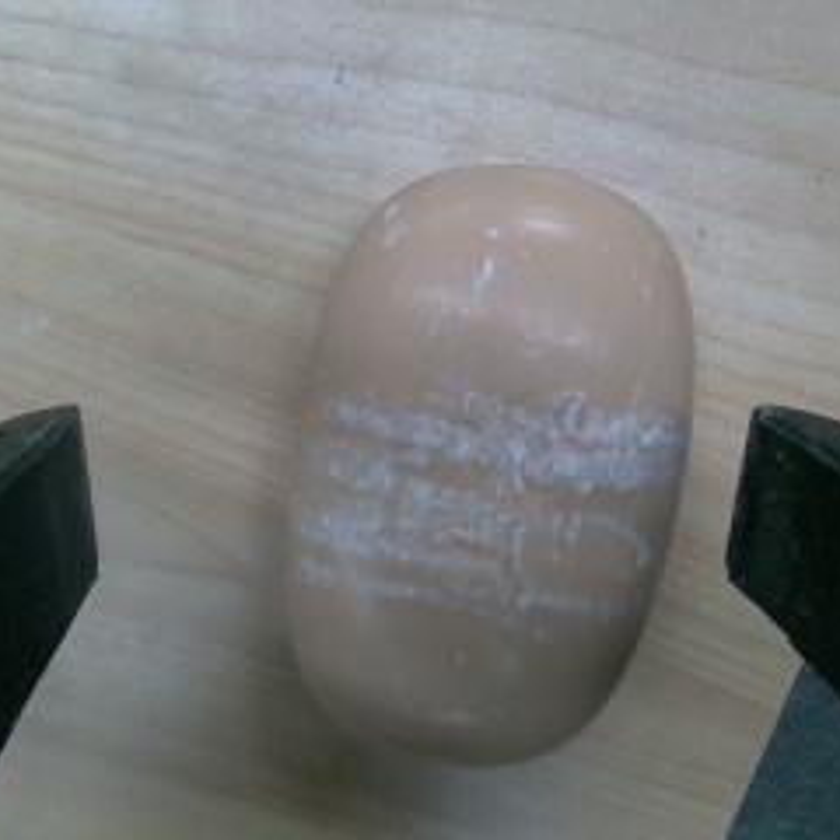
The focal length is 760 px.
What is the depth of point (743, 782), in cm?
13.9
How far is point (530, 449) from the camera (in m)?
0.103
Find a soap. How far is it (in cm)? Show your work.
Pixel: (488, 477)
Edge pixels: (434, 758), (544, 170)
Size in pixels = sqrt((544 - 434)^2 + (758 - 170)^2) = 598 px
Real size: about 8.7 cm
Distance = focal length * real size / size in pixels = 760 * 8.7 / 598 = 11.1 cm
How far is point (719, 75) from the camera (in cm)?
12.2
